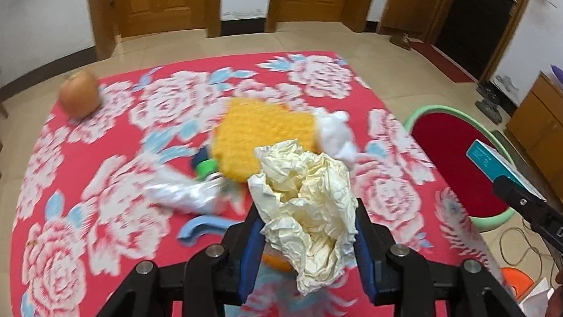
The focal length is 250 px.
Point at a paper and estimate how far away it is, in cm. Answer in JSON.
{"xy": [303, 196], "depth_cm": 9.8}
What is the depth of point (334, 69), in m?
0.423
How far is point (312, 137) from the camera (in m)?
0.229
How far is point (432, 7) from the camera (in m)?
2.230
